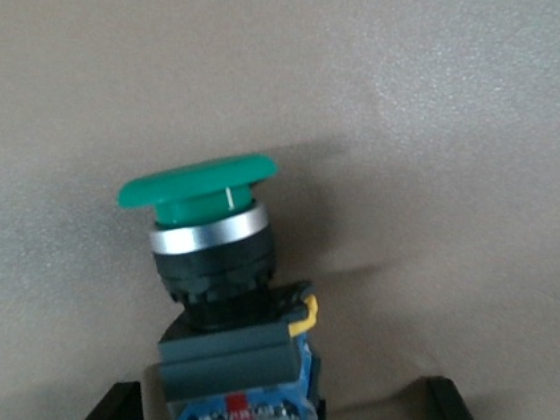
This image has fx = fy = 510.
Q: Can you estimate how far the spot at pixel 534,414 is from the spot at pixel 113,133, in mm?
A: Approx. 143 mm
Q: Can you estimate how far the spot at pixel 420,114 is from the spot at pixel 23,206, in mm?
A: Approx. 115 mm
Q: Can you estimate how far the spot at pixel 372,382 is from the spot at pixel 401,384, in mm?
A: Approx. 8 mm
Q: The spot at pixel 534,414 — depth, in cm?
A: Approx. 14.0 cm
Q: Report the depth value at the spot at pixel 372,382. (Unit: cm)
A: Approx. 14.5 cm
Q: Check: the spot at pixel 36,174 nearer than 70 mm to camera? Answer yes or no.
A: No
